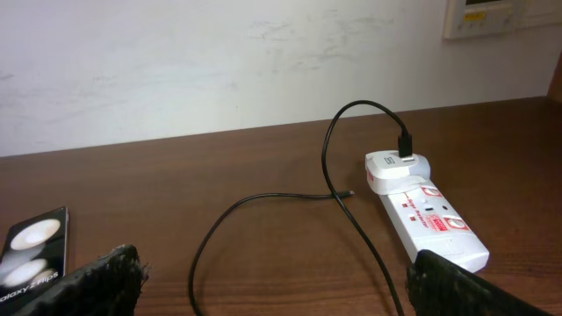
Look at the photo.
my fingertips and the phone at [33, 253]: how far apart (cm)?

The phone at [33, 253] is 40.8 cm away.

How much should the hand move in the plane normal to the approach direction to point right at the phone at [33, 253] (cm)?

You'd move 30.7 cm to the left and 18.4 cm down.

